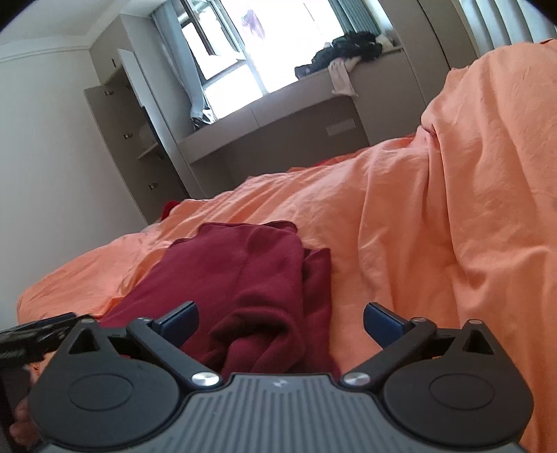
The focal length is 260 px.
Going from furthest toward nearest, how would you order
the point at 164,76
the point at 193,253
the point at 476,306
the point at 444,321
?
the point at 164,76 → the point at 193,253 → the point at 444,321 → the point at 476,306

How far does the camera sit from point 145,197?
6.973 ft

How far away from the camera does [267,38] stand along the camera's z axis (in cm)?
189.2

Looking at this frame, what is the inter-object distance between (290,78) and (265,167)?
90.0 cm

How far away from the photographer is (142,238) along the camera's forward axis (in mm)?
1010

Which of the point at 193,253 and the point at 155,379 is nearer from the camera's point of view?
the point at 155,379

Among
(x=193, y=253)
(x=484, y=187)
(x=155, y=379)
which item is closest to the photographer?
(x=155, y=379)

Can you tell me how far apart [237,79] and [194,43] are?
25.91 inches

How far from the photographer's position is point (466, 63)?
105.8 cm

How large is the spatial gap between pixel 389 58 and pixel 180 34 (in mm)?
1950

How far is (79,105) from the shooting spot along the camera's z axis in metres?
1.510

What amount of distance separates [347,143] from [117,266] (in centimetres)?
198.3

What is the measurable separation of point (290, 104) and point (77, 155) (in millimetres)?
1737

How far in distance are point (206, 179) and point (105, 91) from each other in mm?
1461

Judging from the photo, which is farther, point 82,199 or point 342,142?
point 342,142

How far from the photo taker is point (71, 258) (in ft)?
4.616

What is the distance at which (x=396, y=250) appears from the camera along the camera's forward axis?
0.233 metres

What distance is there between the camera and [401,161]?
1.029 ft

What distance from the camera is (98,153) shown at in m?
1.708

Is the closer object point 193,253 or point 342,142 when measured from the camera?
point 193,253

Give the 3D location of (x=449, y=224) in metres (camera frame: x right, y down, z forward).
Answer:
(0.169, -0.017, 0.218)

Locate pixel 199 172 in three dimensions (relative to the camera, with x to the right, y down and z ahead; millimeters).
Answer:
(-697, -582, 2060)

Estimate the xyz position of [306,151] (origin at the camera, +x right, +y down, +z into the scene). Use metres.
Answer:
(0.228, -0.799, 2.215)
